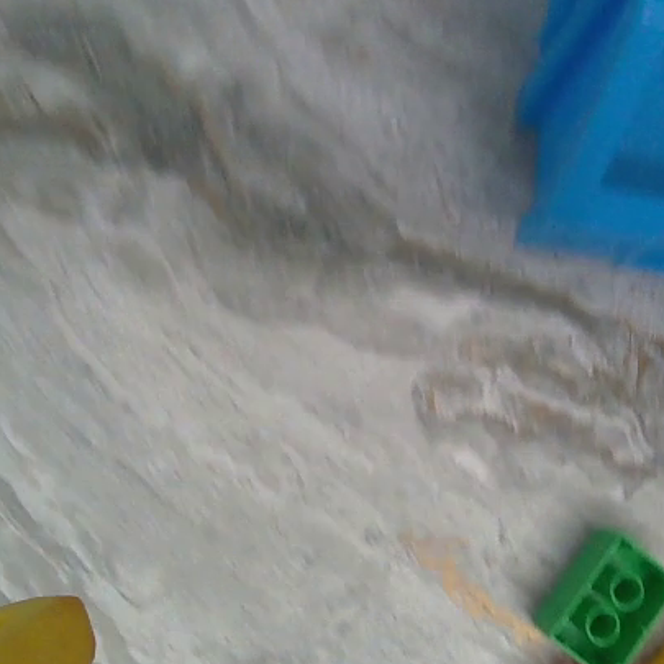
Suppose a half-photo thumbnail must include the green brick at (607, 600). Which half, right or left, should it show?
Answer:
Right.
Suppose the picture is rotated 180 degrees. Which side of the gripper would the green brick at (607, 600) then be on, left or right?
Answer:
Left.
